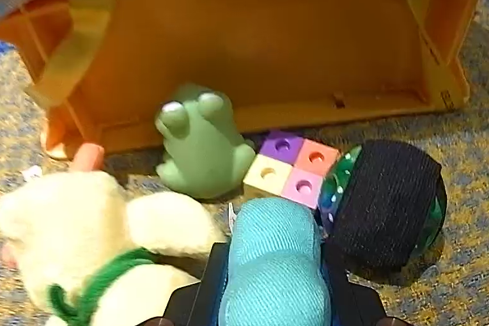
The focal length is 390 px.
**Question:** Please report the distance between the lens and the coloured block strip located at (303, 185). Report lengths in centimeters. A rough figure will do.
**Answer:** I'd estimate 20 cm.

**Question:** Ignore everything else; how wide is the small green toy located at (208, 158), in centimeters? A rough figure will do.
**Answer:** Somewhere near 4 cm.

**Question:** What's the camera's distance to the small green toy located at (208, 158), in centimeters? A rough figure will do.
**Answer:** I'd say 20 cm.

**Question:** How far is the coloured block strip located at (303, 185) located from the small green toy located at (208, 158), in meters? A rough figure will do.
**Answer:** About 0.05 m, straight-line.

